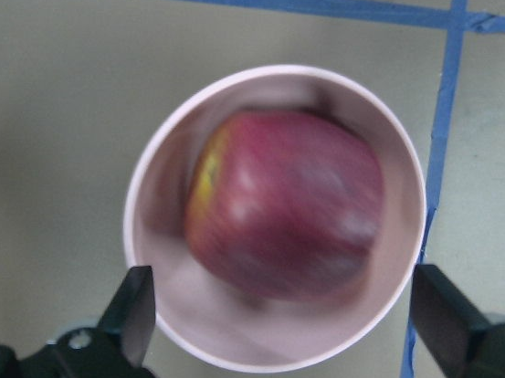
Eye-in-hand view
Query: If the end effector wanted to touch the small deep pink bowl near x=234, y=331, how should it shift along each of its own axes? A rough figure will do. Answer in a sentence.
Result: Move the gripper 2 centimetres left, 3 centimetres down and 1 centimetre forward.
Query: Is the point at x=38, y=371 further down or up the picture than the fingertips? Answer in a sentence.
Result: The point at x=38, y=371 is further down in the picture.
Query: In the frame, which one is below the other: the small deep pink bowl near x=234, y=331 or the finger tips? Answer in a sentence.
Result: In the frame, the small deep pink bowl near x=234, y=331 is below the finger tips.
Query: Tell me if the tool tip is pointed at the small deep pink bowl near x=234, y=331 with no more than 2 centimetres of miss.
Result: No.
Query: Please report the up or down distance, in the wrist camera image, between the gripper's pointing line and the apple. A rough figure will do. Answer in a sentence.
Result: That's 3 centimetres up, gripper frame.
